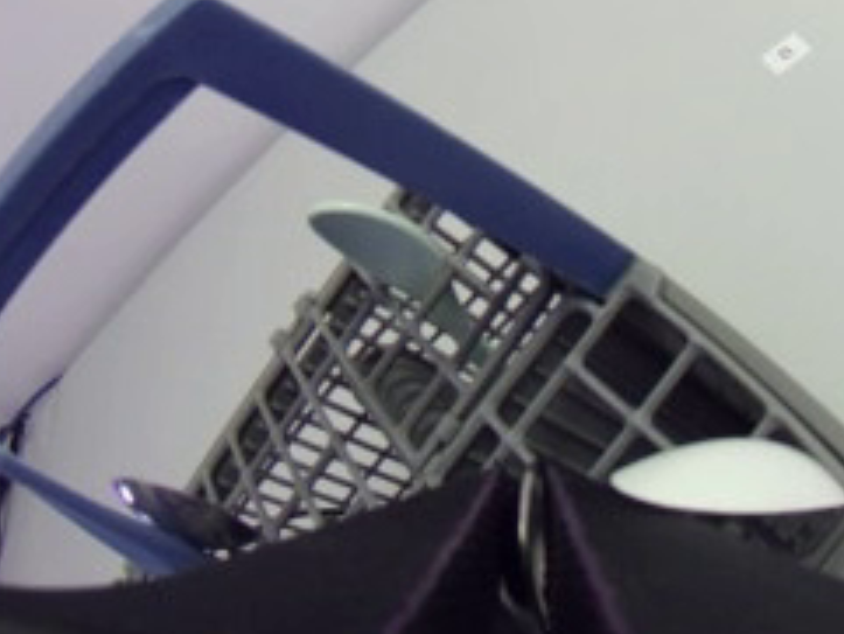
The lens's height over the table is 8.8 inches.
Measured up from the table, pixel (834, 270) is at 0.0 inches.
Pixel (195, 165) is 1.2 inches above the table.
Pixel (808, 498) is 4.9 inches above the table.
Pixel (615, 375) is 4.6 inches above the table.
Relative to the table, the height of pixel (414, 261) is 4.9 inches.
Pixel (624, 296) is 4.8 inches above the table.
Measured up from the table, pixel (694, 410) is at 4.6 inches.
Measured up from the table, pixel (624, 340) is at 4.6 inches.
